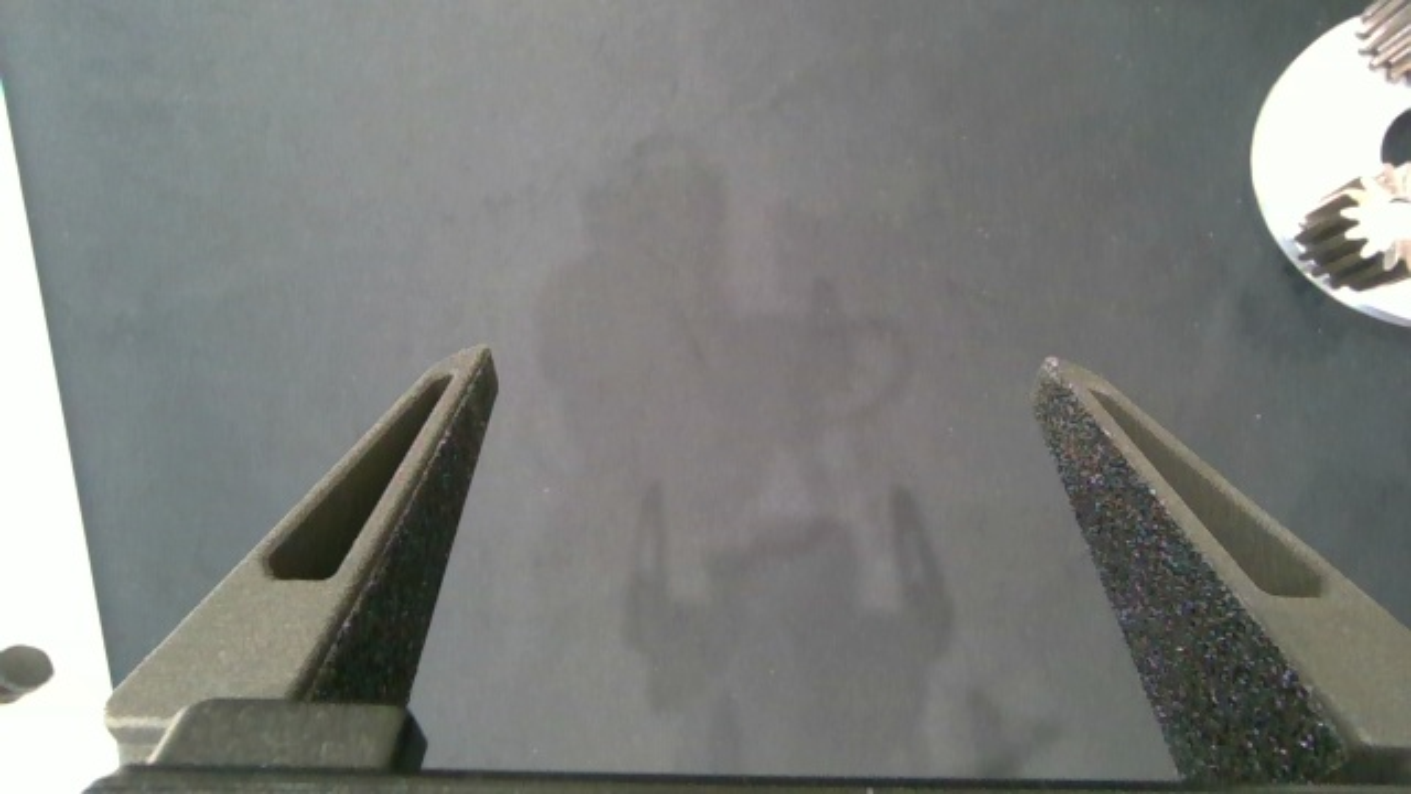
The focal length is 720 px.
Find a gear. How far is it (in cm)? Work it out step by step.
Location: (1354, 239)
Opposite edges: (1352, 181), (1352, 287)
Span in the image = 287 - 181 = 106 px
Actual span ≈ 4.2 cm
Depth = focal length × actual span / span in the image = 720 × 4.2 / 106 = 28.5 cm
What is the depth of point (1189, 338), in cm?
29.3
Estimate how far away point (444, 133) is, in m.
0.34
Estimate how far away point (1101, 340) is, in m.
0.30
